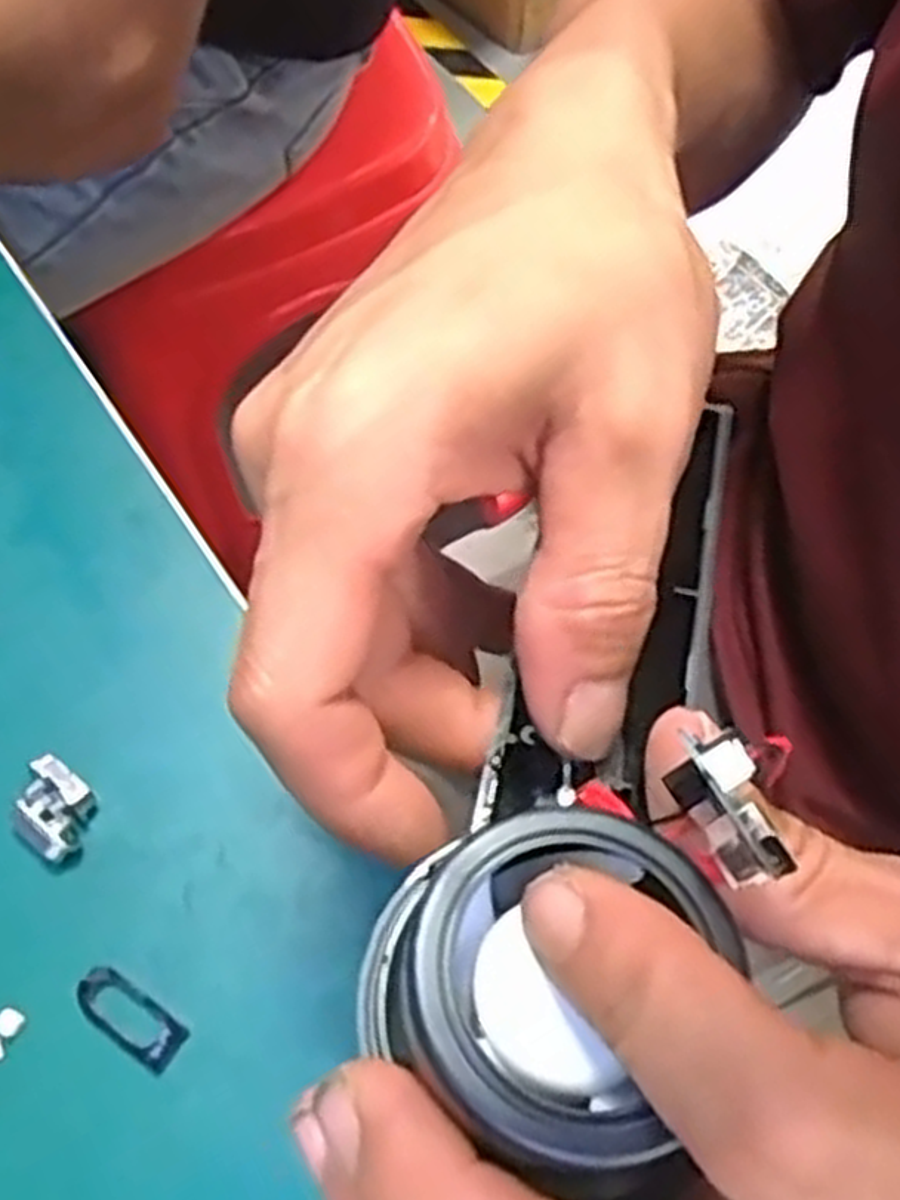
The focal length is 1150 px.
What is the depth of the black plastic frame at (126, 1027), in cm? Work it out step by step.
Endpoints: (80, 980), (176, 1057)
Physical span ≈ 2.9 cm
Span in pixels = √((176 - 80)² + (1057 - 980)²) = 123 px
Depth = focal length · physical span / span in pixels = 1150 · 2.9 / 123 = 27.1 cm
